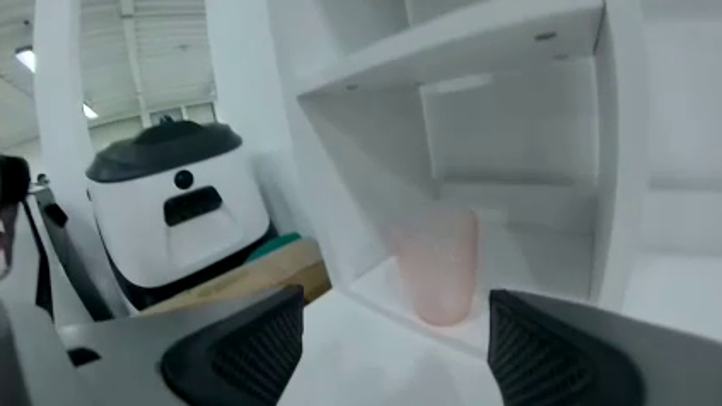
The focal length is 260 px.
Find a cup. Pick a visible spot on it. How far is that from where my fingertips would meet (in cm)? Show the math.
Where the fingertips would meet: pixel (374, 292), depth ≈ 10.7 cm
Cup: pixel (437, 266), depth ≈ 21.5 cm
Ahead = object depth - fingertip depth = 21.5 - 10.7 = 10.8 cm
Right of the fingertips ≈ 4.8 cm
Down from the fingertips ≈ 3.1 cm
Total distance = √(ahead² + right² + down²) = √(10.8² + 4.8² + 3.1²) = 12.2 cm
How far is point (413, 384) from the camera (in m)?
0.174
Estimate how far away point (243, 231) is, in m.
0.724
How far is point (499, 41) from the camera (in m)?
0.147
